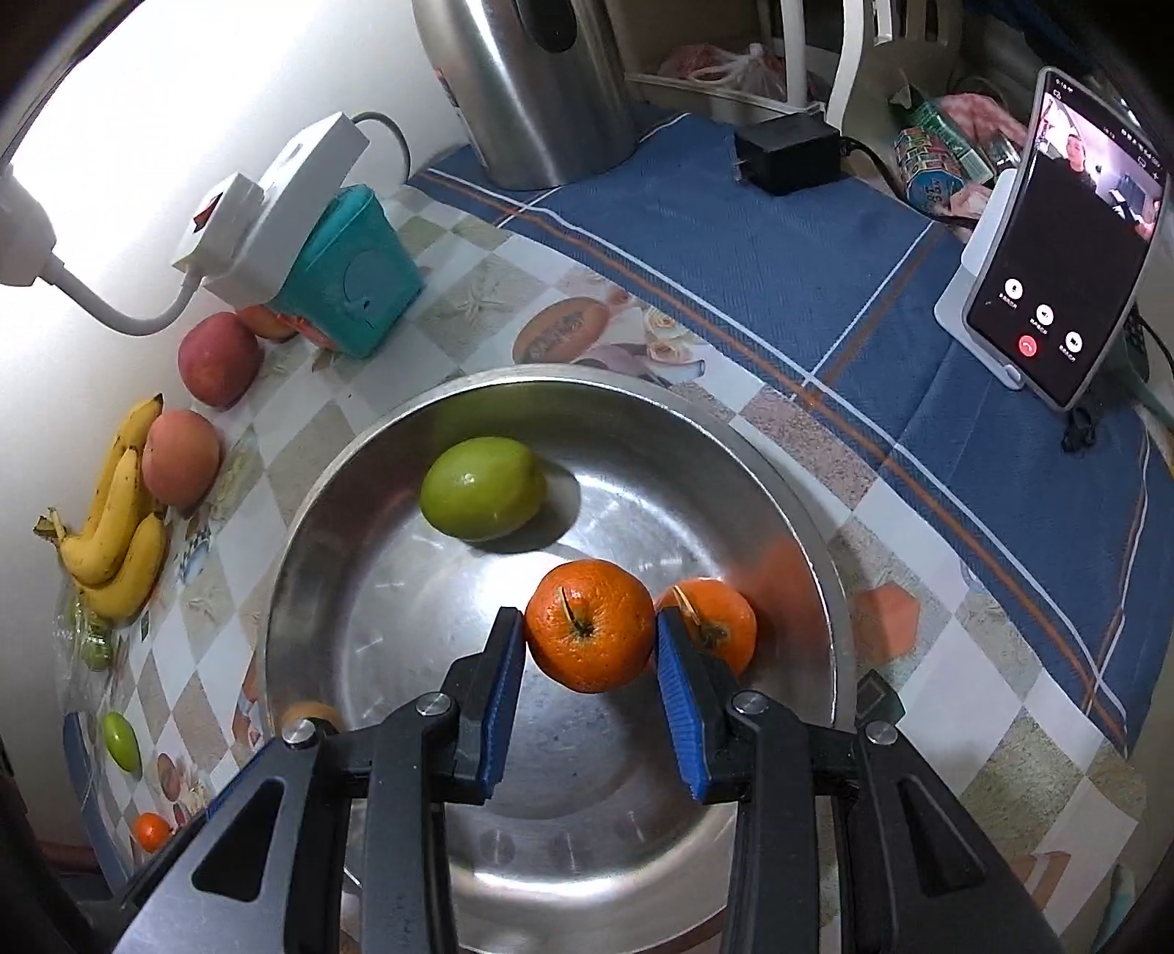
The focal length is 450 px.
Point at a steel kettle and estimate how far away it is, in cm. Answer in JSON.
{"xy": [569, 133], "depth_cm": 23.1}
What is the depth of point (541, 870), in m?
0.135
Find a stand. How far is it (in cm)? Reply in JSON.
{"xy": [947, 310], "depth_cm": 16.5}
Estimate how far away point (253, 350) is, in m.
0.272
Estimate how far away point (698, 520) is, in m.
0.162
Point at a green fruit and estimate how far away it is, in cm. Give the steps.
Location: (483, 488)
Endpoints: (465, 441), (497, 537)
Apparent size = sqrt((497 - 465)^2 + (537 - 441)^2) = 101 px
True size ≈ 3.7 cm
Depth = focal length * true size / apparent size = 450 * 3.7 / 101 = 16.5 cm
